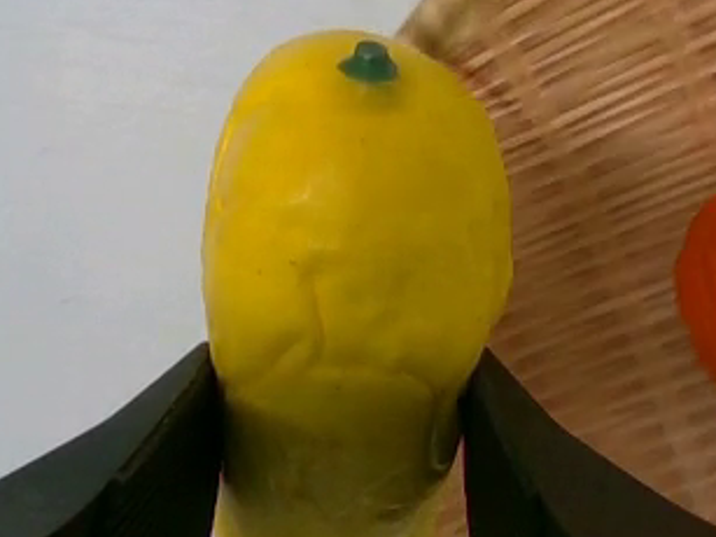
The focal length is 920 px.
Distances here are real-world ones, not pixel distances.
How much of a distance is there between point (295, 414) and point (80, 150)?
0.697ft

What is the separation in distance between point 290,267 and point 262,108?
2.2 cm

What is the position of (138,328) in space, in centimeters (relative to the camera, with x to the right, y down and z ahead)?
(-7.6, 2.1, 32.0)

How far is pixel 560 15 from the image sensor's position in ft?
0.722

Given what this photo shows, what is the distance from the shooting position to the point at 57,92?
30.8cm

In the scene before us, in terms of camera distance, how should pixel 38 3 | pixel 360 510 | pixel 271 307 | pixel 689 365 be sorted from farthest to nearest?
pixel 38 3 → pixel 689 365 → pixel 360 510 → pixel 271 307

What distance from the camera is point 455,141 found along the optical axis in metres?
0.119

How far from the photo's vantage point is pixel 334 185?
0.363ft

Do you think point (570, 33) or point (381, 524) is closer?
point (381, 524)

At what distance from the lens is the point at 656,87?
221mm

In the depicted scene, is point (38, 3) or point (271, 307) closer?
point (271, 307)

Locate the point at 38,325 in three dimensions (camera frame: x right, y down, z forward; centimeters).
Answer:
(-11.7, 2.1, 33.8)

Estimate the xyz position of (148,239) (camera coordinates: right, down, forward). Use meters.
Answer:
(-0.070, -0.010, 0.309)

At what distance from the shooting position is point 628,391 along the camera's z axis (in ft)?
0.813

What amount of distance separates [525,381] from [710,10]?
4.27 inches

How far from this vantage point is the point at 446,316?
0.120 metres

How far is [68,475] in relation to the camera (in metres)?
0.094

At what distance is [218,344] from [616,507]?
6.5cm

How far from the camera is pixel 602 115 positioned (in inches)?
8.93

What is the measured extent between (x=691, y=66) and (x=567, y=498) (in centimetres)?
16.0

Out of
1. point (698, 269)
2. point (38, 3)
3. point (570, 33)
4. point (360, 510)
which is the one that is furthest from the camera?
point (38, 3)

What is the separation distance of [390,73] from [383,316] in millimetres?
31
